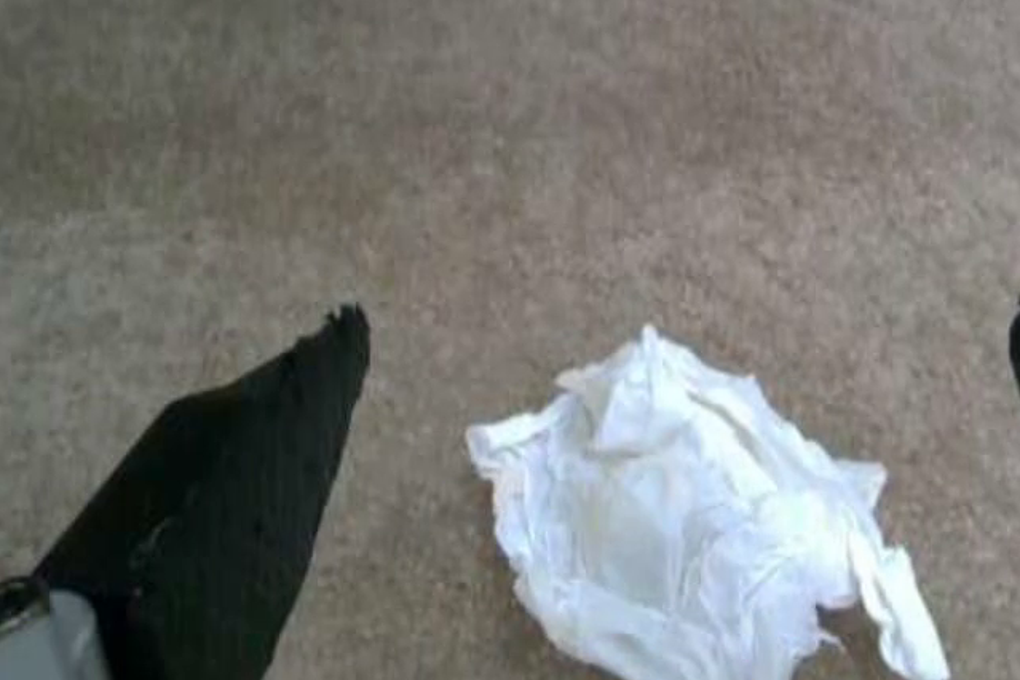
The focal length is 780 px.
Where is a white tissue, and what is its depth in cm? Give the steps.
Pixel: (690, 530)
Endpoints: (518, 597), (886, 474)
Span in pixels = sqrt((886 - 518)^2 + (597 - 474)^2) = 388 px
Physical span: about 10.5 cm
Distance from the camera = focal length * physical span / span in pixels = 780 * 10.5 / 388 = 21.1 cm
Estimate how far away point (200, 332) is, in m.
0.241
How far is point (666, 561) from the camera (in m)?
0.192
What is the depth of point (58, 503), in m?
0.208
